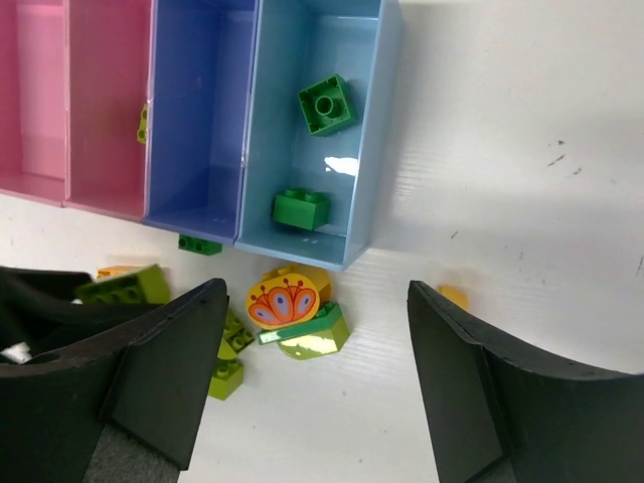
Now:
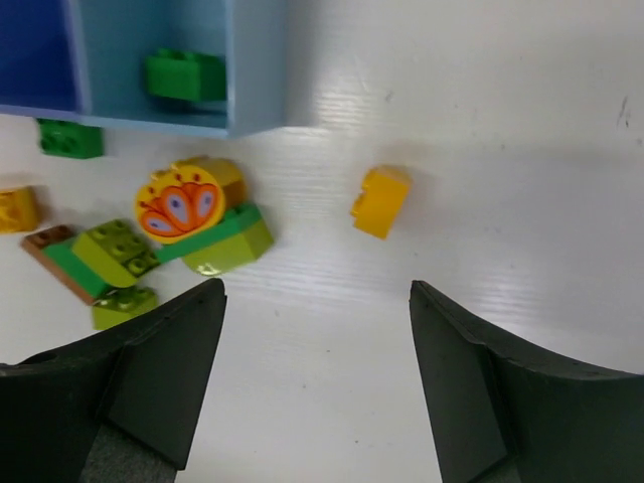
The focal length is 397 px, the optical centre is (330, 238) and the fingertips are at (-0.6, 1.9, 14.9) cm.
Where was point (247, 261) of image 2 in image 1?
[330, 350]
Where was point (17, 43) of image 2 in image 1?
[183, 178]
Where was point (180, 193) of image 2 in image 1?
[285, 293]
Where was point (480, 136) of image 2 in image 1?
[525, 272]
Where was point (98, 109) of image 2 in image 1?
[244, 235]
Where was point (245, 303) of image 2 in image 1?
[319, 382]
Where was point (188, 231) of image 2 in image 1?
[287, 322]
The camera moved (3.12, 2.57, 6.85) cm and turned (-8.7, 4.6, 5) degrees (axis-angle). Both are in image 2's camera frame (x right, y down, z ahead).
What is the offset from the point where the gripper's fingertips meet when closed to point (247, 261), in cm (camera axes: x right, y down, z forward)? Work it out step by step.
Match in image 1: (330, 350)
Lens distortion: small
Corrected for the turn = (330, 350) rotated by (8.7, -4.6, -5) degrees = (305, 288)
Shift in x = 305 - 247 = 58 px
Pixels from centre = 305 - 330 = -25 px
Depth = (focal length * move right - pixels from centre * move ahead) / shift = (397 * 3.12 - (-25) * 6.85) / 58 = (1238.64 - (-171.25)) / 58 = 1409.89 / 58 = 24.3 cm
Right of the camera = (x - centre x) * depth / focal length = (247 - 330) * 24.3 / 397 = -5.1 cm
Down from the camera = (y - centre y) * depth / focal length = (261 - 238) * 24.3 / 397 = 1.4 cm
Offset = (right, down, depth) - fingertips = (-5.1, 1.4, 24.3) - (-0.6, 1.9, 14.9) = (-4.5, -0.5, 9.4) cm
Between the fingers? no
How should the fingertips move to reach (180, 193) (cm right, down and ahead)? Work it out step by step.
Match in image 1: (285, 293)
Lens distortion: small
Corrected for the turn = (285, 293) rotated by (8.7, -4.6, -5) degrees = (255, 238)
Shift in x = 255 - 180 = 75 px
Pixels from centre = 255 - 330 = -75 px
Depth = (focal length * move right - pixels from centre * move ahead) / shift = (397 * 3.12 - (-75) * 6.85) / 75 = (1238.64 - (-513.75)) / 75 = 1752.39 / 75 = 23.4 cm
Right of the camera = (x - centre x) * depth / focal length = (180 - 330) * 23.4 / 397 = -8.8 cm
Down from the camera = (y - centre y) * depth / focal length = (193 - 238) * 23.4 / 397 = -2.7 cm
Offset = (right, down, depth) - fingertips = (-8.8, -2.7, 23.4) - (-0.6, 1.9, 14.9) = (-8.2, -4.6, 8.5) cm
Between the fingers? no
